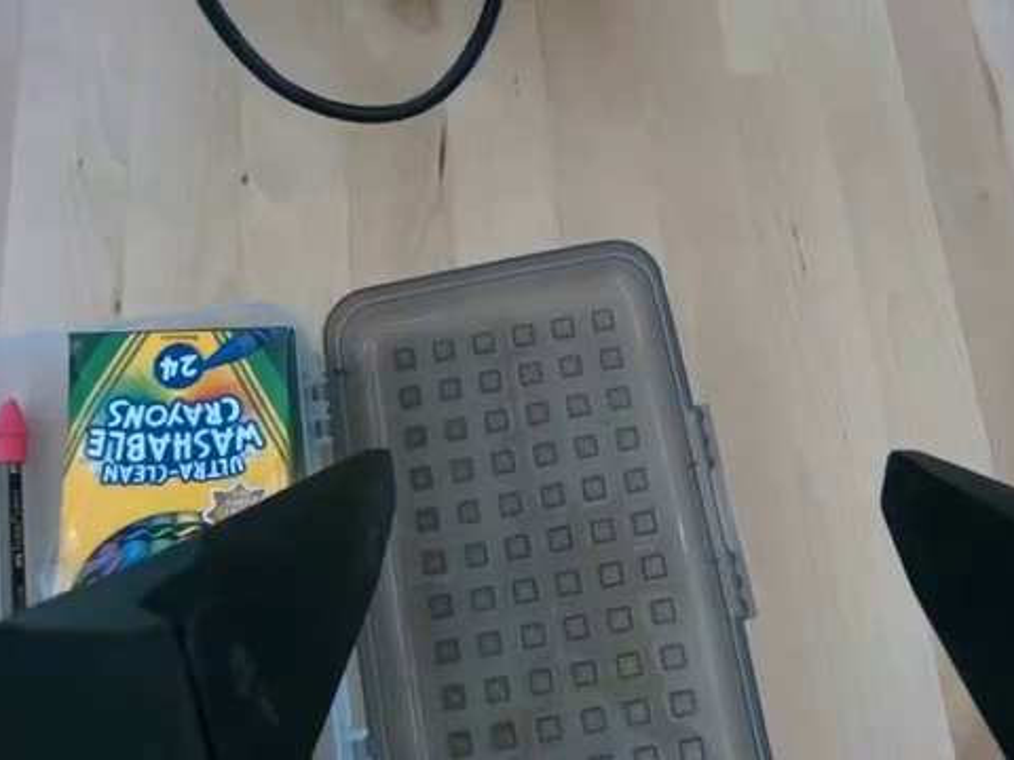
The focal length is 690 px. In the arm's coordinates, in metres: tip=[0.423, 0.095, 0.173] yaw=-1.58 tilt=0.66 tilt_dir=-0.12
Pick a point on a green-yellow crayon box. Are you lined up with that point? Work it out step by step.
Green-yellow crayon box: pixel (176, 431)
Going straight down, the gripper lands at: (552, 551)
Error right in the image ≈ -0.130 m
Error up in the image ≈ 0.035 m
Image right, in the arm's axes = (cos(yaw), sin(yaw)) = (cos(-1.58), sin(-1.58)) = (-0.009, -1.000)
Image up, in the arm's axes = (-sin(yaw), cos(yaw)) = (1.000, -0.009)
Move = error right * image right + error up * image up = -0.130 * (-0.009, -1.000) + 0.035 * (1.000, -0.009) = (0.036, 0.130) m
Target = tip + move = (0.423, 0.095) + (0.036, 0.130) = (0.459, 0.225) m
Length of the move = sqrt(0.036^2 + 0.130^2) = 0.135 m
Lined up (within 0.02 m)? 0.135 >= 0.02, so no
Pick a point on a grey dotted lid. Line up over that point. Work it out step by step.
Grey dotted lid: pixel (548, 507)
Going straight down, the gripper lands at: (552, 551)
Error right in the image ≈ -0.002 m
Error up in the image ≈ 0.017 m
Image right, in the arm's axes = (cos(yaw), sin(yaw)) = (cos(-1.58), sin(-1.58)) = (-0.009, -1.000)
Image up, in the arm's axes = (-sin(yaw), cos(yaw)) = (1.000, -0.009)
Move = error right * image right + error up * image up = -0.002 * (-0.009, -1.000) + 0.017 * (1.000, -0.009) = (0.017, 0.002) m
Target = tip + move = (0.423, 0.095) + (0.017, 0.002) = (0.440, 0.097) m
Length of the move = sqrt(0.017^2 + 0.002^2) = 0.017 m
Lined up already (within 0.02 m)? 0.017 < 0.02, so yes
